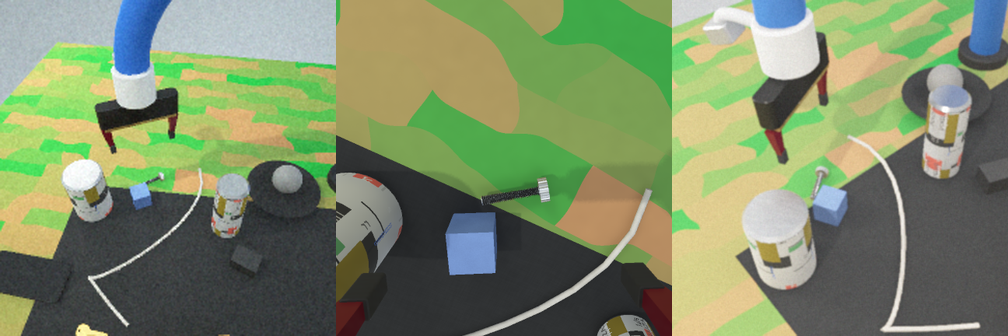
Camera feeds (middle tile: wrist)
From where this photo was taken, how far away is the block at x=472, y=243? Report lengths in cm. about 22 cm
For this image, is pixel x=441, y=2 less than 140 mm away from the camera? no
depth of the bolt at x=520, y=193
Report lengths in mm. about 235 mm
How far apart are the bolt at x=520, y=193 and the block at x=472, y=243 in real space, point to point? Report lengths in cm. about 5 cm
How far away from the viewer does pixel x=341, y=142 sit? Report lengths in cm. about 24 cm
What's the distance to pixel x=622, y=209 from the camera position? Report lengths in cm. about 25 cm
